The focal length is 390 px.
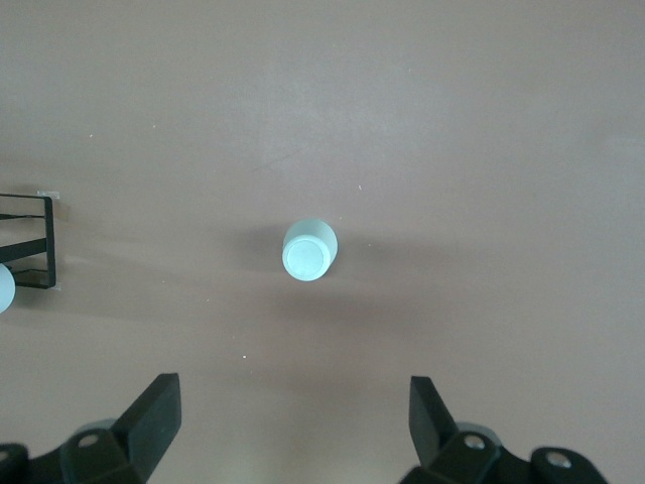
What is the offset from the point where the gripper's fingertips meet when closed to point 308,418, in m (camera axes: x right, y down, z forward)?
(-0.014, 0.206, 0.426)

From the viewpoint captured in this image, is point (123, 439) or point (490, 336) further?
point (490, 336)

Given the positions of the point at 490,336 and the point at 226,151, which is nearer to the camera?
the point at 226,151

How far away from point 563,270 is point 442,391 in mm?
243

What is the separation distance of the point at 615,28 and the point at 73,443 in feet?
2.136

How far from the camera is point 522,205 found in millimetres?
522

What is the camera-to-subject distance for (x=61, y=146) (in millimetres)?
524

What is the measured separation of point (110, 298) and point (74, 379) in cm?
14.8

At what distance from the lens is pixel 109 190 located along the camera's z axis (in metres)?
0.533

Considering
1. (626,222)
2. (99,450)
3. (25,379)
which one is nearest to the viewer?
(99,450)

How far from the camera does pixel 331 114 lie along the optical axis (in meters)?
0.507

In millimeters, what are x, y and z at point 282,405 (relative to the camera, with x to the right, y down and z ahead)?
(-64, 245, 587)

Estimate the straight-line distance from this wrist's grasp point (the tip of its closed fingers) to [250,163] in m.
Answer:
0.405

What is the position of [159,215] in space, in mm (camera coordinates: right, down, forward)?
(-229, -39, 538)

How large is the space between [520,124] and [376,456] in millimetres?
522

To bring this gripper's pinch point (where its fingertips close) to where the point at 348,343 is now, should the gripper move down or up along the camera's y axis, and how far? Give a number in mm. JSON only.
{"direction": "down", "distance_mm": 85}

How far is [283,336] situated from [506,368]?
0.329 m

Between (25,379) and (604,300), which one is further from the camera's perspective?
(25,379)

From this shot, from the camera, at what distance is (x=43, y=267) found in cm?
55.1

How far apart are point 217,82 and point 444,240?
368 mm

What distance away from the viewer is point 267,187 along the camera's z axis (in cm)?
52.7

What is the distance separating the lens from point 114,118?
515mm

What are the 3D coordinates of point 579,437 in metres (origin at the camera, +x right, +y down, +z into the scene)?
(0.385, 0.292, 0.583)

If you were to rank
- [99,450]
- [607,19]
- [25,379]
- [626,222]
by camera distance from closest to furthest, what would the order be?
[99,450] → [607,19] → [626,222] → [25,379]

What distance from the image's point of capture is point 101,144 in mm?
522

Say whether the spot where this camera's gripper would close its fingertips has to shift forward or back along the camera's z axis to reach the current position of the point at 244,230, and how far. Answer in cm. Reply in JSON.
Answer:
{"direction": "forward", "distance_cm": 37.5}

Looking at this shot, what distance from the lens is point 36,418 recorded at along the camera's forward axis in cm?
60.3
